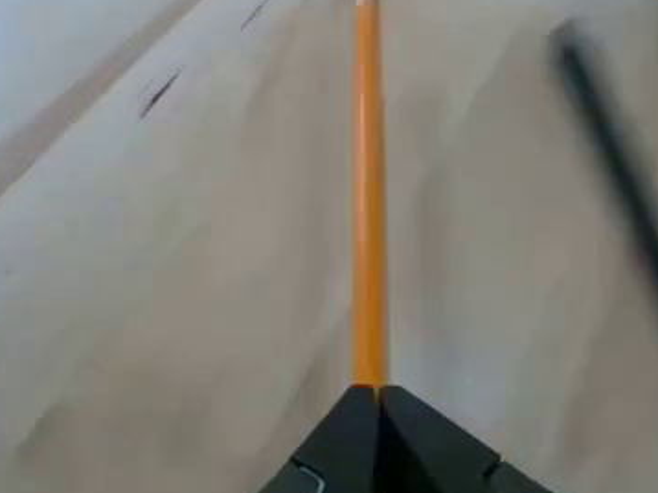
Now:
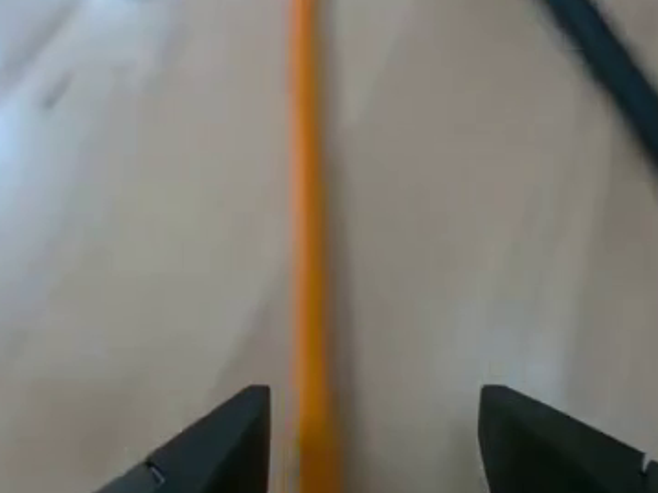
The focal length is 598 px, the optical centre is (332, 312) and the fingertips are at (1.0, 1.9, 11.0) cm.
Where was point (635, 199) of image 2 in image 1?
[630, 309]
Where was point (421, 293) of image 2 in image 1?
[456, 360]
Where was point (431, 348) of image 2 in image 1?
[460, 408]
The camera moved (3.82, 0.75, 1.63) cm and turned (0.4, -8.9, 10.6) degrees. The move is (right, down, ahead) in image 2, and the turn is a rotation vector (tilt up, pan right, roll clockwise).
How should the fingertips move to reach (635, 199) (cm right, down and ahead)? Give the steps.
Same point in image 1: (630, 309)
Lens distortion: small
With the camera's turn undone = (630, 309) rotated by (-0.4, 8.9, -10.6) degrees = (750, 244)
Shift in x = 750 − 635 = 115 px
Pixels from centre = 750 − 332 = 418 px
Depth = (focal length × move right − pixels from centre × move ahead) ÷ shift = (598 × 3.82 − 418 × 1.63) ÷ 115 = (2284.36 − 681.34) ÷ 115 = 1603.02 ÷ 115 = 13.9 cm
Right of the camera = (x − centre x) × depth ÷ focal length = (635 − 332) × 13.9 ÷ 598 = 7.0 cm
Down from the camera = (y − centre y) × depth ÷ focal length = (199 − 312) × 13.9 ÷ 598 = -2.6 cm
From the fingertips = (right, down, depth) − fingertips = (7.0, -2.6, 13.9) − (1.0, 1.9, 11.0) = (6.0, -4.5, 2.9) cm
Would closing now pinch that exact spot? no
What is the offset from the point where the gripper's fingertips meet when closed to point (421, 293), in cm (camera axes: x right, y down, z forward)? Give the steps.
Same point in image 1: (456, 360)
Lens distortion: small
With the camera's turn undone = (456, 360) rotated by (-0.4, 8.9, -10.6) degrees = (564, 333)
Shift in x = 564 − 421 = 143 px
Pixels from centre = 564 − 332 = 232 px
Depth = (focal length × move right − pixels from centre × move ahead) ÷ shift = (598 × 3.82 − 232 × 1.63) ÷ 143 = (2284.36 − 378.16) ÷ 143 = 1906.2 ÷ 143 = 13.3 cm
Right of the camera = (x − centre x) × depth ÷ focal length = (421 − 332) × 13.3 ÷ 598 = 2.0 cm
Down from the camera = (y − centre y) × depth ÷ focal length = (293 − 312) × 13.3 ÷ 598 = -0.4 cm
From the fingertips = (right, down, depth) − fingertips = (2.0, -0.4, 13.3) − (1.0, 1.9, 11.0) = (1.0, -2.3, 2.3) cm
Would closing now pinch that exact spot? no
